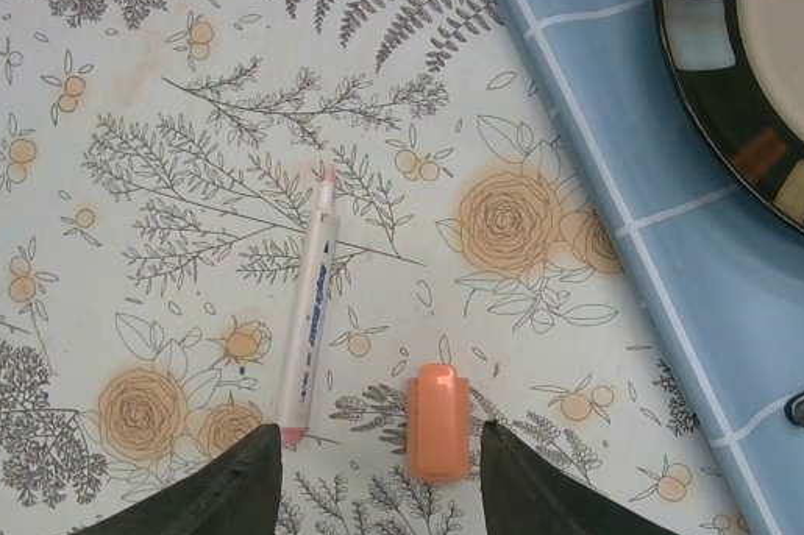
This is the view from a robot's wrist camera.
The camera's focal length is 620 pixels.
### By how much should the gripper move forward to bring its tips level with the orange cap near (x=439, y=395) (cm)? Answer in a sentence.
Depth-wise, along the approach, the orange cap near (x=439, y=395) lies in front of the fingers by 5.5 cm.

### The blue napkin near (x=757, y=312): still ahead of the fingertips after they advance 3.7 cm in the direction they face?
Yep

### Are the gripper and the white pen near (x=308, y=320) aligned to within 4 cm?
Nope

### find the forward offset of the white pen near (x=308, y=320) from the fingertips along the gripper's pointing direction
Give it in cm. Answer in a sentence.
Projected onto the approach axis, the distance from the fingertips to the white pen near (x=308, y=320) comes to 8.5 cm.

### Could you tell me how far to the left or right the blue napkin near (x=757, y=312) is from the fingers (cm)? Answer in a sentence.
Laterally, the blue napkin near (x=757, y=312) lies away from the gripper tips by 14.1 cm to the right.

